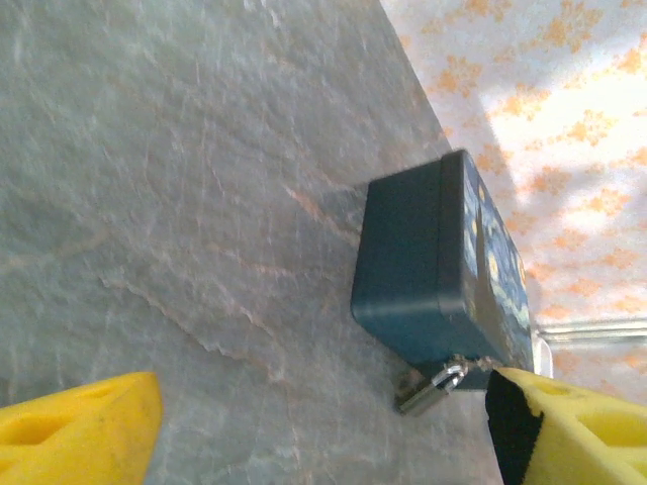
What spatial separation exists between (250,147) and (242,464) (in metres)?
0.152

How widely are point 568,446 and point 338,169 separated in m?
0.236

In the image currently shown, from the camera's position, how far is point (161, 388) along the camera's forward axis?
14.6cm

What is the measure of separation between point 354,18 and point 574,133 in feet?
1.159

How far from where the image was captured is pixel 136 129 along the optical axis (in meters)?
0.158

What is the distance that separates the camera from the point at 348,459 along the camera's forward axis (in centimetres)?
22.7

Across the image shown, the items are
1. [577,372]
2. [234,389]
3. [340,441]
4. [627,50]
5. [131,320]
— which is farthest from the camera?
[577,372]

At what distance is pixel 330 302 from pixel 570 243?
0.602m

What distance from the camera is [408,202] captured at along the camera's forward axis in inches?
10.93

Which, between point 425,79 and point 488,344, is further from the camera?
point 425,79

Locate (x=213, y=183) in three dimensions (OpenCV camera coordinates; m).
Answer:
(-0.049, -0.028, 0.186)

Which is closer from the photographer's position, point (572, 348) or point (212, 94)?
point (212, 94)

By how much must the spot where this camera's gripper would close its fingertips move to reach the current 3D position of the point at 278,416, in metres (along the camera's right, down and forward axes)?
(-0.020, 0.049, 0.097)

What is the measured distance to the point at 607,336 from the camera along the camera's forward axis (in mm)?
794

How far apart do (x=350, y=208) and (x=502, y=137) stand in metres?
0.376

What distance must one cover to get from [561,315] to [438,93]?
583mm

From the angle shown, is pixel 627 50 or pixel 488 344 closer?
pixel 488 344

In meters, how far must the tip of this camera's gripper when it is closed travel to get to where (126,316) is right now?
0.085

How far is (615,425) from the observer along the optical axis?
70 mm

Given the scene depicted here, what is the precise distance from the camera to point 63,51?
14.1 cm

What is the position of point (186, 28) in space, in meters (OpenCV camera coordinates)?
(-0.064, -0.104, 0.191)

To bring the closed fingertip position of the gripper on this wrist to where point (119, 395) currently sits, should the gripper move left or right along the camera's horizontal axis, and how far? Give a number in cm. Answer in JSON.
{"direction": "left", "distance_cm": 4.1}

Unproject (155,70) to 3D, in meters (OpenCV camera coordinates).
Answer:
(-0.071, -0.075, 0.171)

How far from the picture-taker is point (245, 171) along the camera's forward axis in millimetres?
204

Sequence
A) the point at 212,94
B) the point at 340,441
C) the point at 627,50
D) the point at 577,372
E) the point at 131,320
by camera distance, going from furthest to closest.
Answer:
1. the point at 577,372
2. the point at 627,50
3. the point at 340,441
4. the point at 212,94
5. the point at 131,320

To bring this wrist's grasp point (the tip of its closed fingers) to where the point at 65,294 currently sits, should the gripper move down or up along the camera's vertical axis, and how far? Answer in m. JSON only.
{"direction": "up", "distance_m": 0.018}

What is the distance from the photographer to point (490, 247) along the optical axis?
0.283 metres
